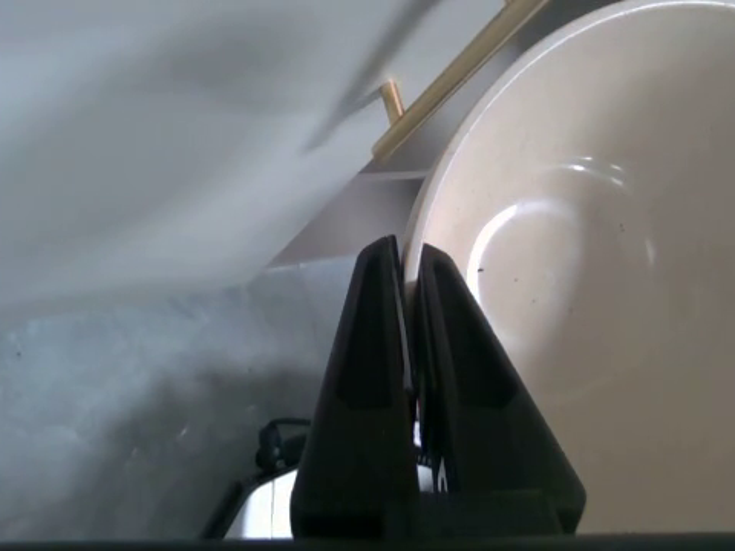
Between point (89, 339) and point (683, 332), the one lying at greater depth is point (89, 339).
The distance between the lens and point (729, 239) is 6 in.
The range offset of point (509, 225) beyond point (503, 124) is 1 in.
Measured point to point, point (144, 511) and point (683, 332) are 28 in apart.
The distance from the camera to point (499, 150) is 5 in.
